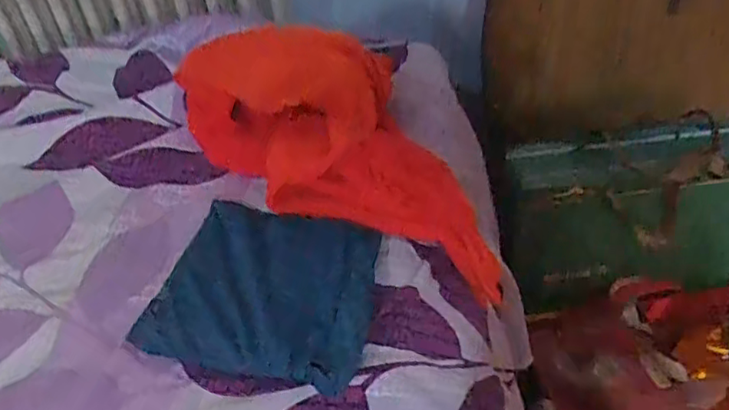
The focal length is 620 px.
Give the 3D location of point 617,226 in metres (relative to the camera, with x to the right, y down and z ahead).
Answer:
(0.348, 0.030, 0.847)

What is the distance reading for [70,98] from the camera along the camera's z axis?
2.623ft

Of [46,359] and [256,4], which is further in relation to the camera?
[256,4]

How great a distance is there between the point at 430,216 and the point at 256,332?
19.1 centimetres

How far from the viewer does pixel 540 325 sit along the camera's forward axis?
0.89 metres

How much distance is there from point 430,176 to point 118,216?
0.33 m

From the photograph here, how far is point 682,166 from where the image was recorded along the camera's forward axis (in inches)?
29.70

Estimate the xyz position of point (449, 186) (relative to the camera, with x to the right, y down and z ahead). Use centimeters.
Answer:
(8.1, -1.8, 58.5)

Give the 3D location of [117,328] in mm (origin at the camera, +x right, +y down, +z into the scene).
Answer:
(-214, 107, 533)

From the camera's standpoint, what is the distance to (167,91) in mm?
762

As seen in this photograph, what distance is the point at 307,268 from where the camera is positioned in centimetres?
52.9

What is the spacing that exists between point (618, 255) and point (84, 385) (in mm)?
710

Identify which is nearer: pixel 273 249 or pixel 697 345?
pixel 273 249

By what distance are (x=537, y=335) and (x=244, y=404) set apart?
1.738ft

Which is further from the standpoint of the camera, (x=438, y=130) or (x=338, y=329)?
(x=438, y=130)

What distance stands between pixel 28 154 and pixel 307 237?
0.38 metres

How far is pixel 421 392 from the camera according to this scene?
471 mm

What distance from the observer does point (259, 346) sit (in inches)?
19.30

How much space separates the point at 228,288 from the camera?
0.52 meters

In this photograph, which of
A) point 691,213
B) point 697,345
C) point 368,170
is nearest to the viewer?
point 368,170

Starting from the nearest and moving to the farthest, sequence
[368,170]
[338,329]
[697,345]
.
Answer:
[338,329]
[368,170]
[697,345]

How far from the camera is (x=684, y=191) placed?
2.554 ft

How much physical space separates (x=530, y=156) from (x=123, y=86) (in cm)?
54.5
